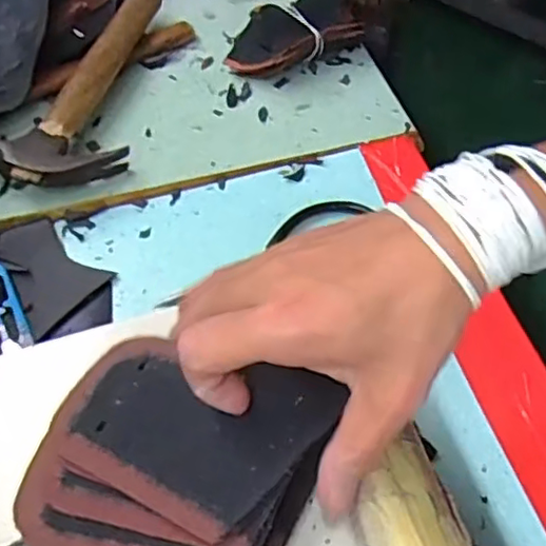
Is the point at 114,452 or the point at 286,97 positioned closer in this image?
the point at 114,452

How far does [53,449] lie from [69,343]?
7.9cm

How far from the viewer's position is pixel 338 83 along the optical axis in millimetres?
656

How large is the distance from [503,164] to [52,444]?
216 millimetres

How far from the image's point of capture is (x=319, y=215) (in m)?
0.552

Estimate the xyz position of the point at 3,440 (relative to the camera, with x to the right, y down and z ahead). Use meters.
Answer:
(-0.123, 0.076, 0.325)

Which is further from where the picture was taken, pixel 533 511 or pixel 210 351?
pixel 533 511

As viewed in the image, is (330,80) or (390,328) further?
(330,80)

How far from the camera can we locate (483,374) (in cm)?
47.4

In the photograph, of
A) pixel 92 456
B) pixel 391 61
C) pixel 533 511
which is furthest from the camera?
pixel 391 61

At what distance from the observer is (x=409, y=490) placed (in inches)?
11.86

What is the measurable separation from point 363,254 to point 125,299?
311 mm

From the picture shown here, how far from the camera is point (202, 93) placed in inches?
25.57

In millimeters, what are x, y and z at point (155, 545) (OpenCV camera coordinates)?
(-43, 102, 263)

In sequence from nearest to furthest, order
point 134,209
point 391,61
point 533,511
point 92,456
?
point 92,456
point 533,511
point 134,209
point 391,61

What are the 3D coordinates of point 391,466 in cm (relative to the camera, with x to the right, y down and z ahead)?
(5.5, 8.8, 30.7)

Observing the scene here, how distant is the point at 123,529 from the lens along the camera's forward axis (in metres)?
0.266

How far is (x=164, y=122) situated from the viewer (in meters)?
0.627

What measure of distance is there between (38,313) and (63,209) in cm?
9.8

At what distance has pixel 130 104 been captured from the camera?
63.6cm

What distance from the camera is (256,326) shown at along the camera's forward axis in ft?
0.833

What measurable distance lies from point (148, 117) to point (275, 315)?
424mm

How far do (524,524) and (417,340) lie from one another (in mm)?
243
